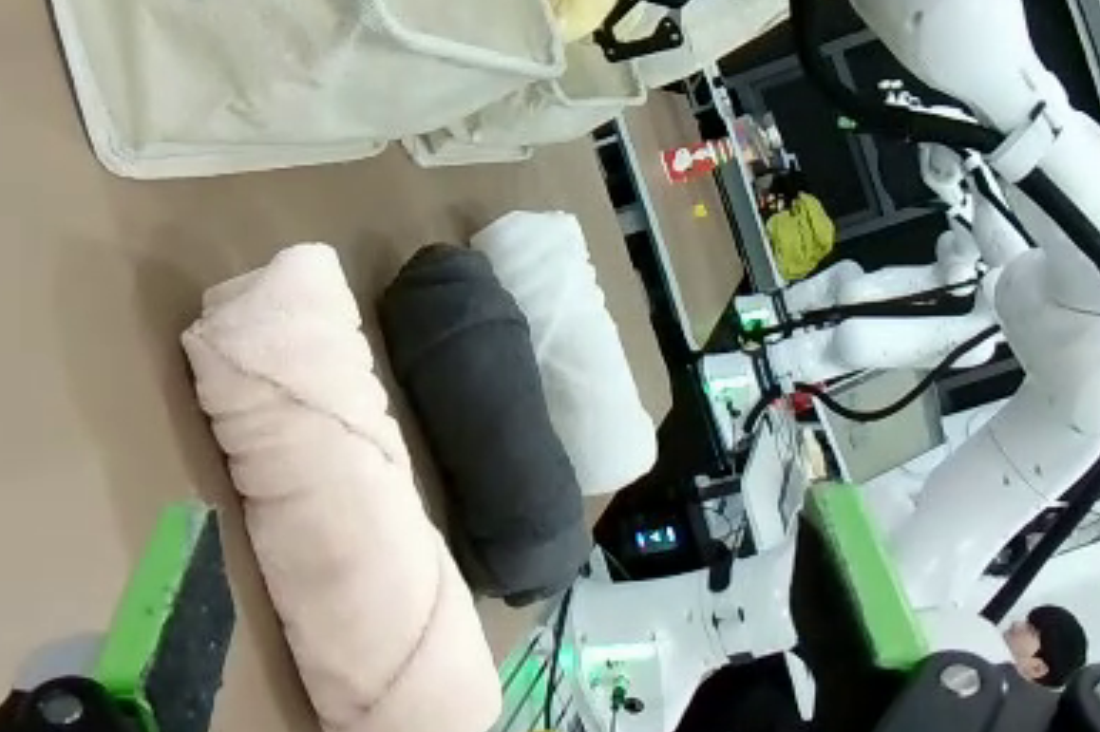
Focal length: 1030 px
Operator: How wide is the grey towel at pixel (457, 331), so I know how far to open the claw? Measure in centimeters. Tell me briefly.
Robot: Probably around 6.7 centimeters.
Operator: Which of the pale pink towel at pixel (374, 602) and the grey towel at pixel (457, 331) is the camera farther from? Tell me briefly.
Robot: The grey towel is deeper.
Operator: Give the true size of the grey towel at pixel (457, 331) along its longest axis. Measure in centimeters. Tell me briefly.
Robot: around 20.7 centimeters
